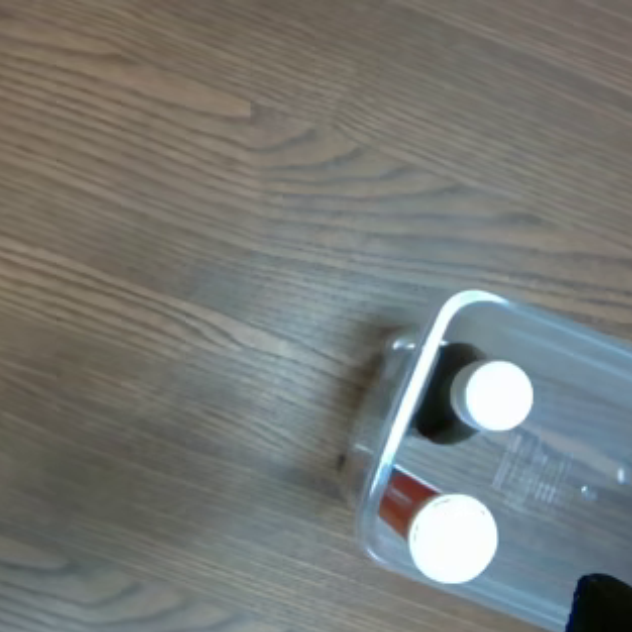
Is the white cap located at (x=455, y=525) under 16 millimeters across? No.
Which way, right or left, should the white cap located at (x=455, y=525) be shifted to be centred horizontally in the image? Left.
